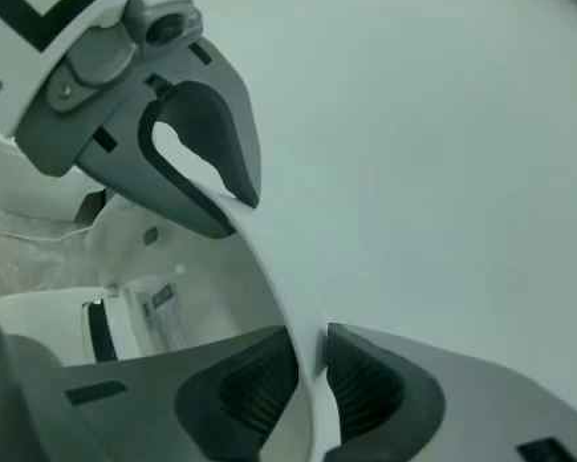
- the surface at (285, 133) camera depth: 0.458 m
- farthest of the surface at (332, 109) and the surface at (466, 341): the surface at (332, 109)
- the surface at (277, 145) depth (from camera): 0.464 m
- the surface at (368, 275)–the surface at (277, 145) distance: 0.359 m
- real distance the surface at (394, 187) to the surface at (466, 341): 0.337 m
